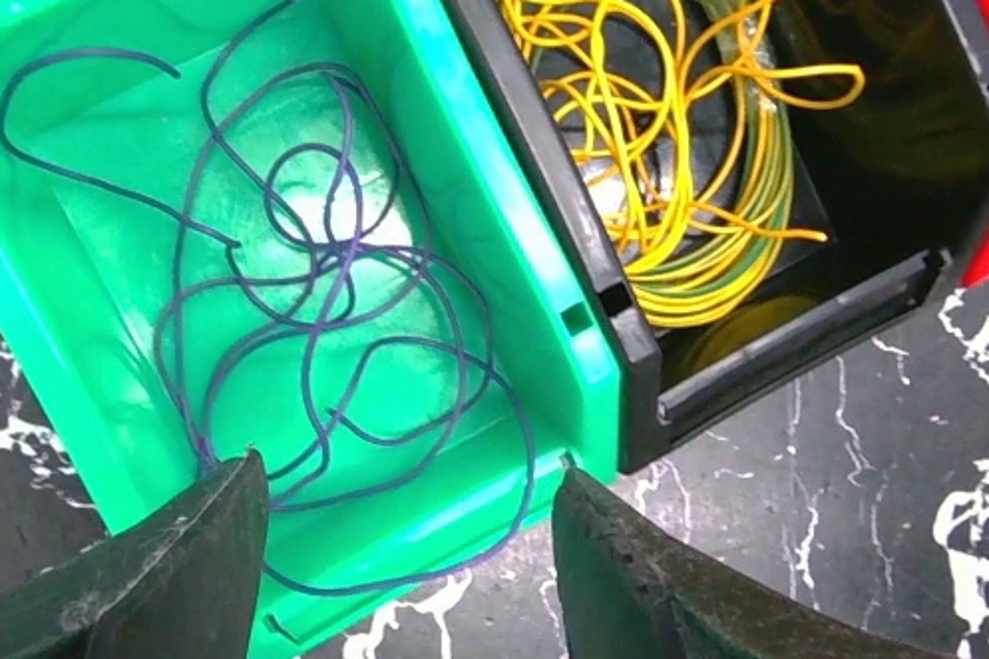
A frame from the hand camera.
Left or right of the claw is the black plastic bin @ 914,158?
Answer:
right
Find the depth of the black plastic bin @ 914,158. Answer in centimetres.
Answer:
23.5
